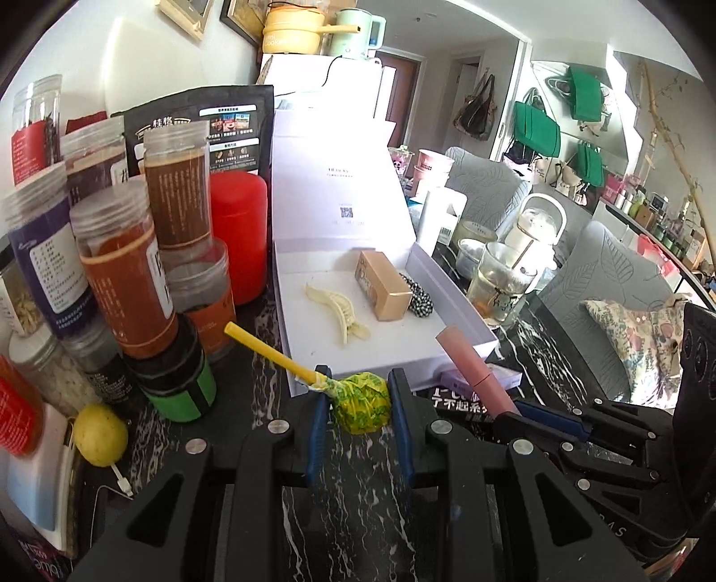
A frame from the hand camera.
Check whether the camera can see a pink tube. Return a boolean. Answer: True
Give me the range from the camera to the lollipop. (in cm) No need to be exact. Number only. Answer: 10
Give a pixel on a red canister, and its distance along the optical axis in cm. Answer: (240, 233), 27 cm
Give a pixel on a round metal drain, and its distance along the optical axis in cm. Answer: Can't see any round metal drain.
